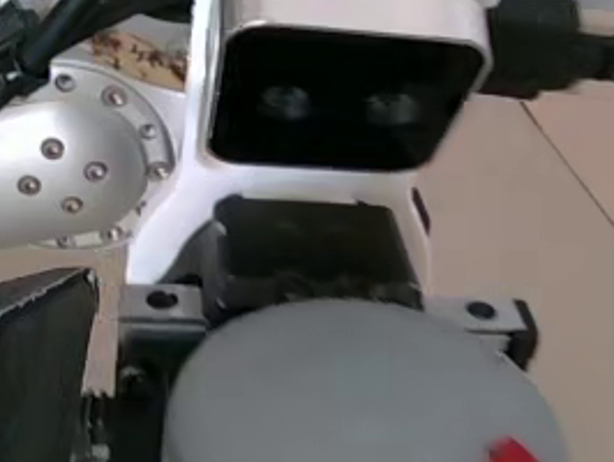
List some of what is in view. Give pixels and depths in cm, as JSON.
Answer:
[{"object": "lid", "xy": [352, 456], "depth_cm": 9.3}]

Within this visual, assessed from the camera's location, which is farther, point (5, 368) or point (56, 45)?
point (56, 45)

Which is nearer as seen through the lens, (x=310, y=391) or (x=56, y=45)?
(x=310, y=391)

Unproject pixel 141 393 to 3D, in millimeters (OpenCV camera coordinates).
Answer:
(-24, 24, 134)

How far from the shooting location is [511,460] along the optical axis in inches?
3.77

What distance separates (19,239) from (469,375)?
0.558 feet

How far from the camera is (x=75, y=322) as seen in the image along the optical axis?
0.097 m

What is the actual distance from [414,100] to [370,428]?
0.191 feet

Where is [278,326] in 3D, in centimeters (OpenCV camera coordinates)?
(-0.3, 1.1, 10.9)

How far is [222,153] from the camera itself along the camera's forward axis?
5.84 inches

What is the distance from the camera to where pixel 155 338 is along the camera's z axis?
136 mm

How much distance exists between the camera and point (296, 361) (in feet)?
0.339

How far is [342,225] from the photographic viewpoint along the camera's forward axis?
0.508 feet

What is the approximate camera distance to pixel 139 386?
13.5 centimetres

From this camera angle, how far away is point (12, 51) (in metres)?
0.159

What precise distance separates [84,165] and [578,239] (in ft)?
1.171

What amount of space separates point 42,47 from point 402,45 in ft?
0.209
